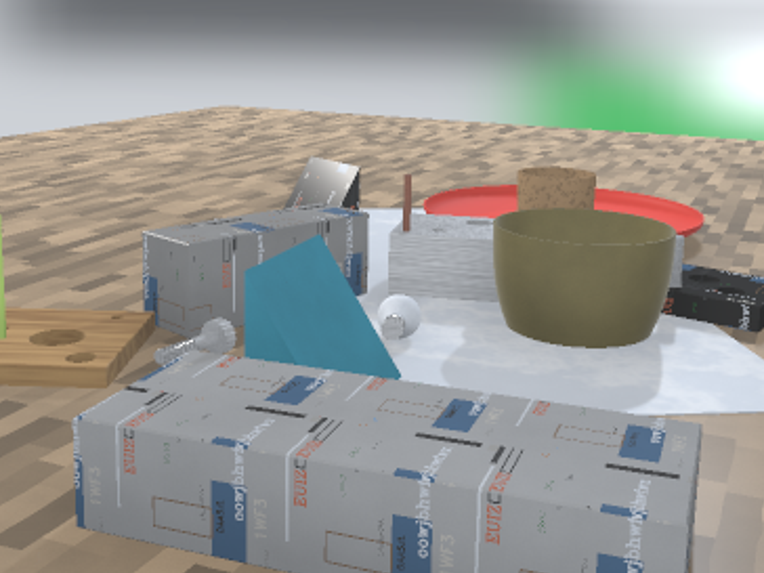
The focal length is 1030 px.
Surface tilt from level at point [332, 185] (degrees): 58
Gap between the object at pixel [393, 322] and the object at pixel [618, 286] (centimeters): 5.0
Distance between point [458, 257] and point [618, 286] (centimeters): 13.0
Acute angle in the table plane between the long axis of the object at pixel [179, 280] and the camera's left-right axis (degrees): 46
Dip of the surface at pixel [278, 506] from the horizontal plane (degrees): 90
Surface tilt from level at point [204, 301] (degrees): 90
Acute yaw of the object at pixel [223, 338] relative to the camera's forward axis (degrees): 34
